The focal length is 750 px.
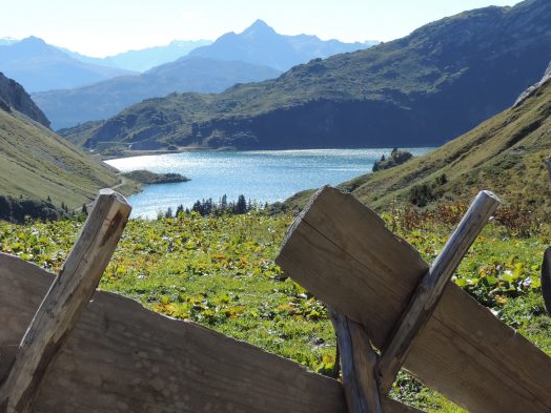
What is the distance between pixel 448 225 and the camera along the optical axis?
809 inches

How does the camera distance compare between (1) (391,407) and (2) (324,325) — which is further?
(2) (324,325)

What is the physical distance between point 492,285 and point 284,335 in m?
3.55

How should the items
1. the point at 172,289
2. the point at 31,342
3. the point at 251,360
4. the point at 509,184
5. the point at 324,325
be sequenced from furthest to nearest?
1. the point at 509,184
2. the point at 172,289
3. the point at 324,325
4. the point at 251,360
5. the point at 31,342

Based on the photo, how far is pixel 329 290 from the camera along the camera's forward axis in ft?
9.09

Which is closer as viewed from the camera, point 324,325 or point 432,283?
point 432,283

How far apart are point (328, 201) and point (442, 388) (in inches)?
39.0

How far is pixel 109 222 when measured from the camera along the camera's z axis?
2.22 m

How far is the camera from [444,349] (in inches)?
119

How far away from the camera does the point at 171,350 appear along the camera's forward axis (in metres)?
2.53

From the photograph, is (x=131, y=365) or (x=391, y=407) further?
(x=391, y=407)

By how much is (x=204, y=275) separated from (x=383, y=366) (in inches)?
428

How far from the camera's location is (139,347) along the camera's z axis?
8.08ft

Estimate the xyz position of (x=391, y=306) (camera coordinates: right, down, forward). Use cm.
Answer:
(43, 37, 289)

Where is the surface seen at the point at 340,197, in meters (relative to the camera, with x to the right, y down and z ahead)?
(0.22, -0.04, 2.67)

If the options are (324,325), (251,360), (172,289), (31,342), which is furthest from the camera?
(172,289)

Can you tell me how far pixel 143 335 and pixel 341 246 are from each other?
2.52 ft

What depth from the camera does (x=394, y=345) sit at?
2.84 meters

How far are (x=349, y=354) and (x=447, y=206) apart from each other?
73.1 feet

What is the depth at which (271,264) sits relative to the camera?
543 inches

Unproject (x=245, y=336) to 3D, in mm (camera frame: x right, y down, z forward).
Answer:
(-386, 1614, 9457)

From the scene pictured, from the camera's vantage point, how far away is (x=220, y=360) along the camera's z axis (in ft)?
8.61

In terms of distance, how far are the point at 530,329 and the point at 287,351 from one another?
3057 mm
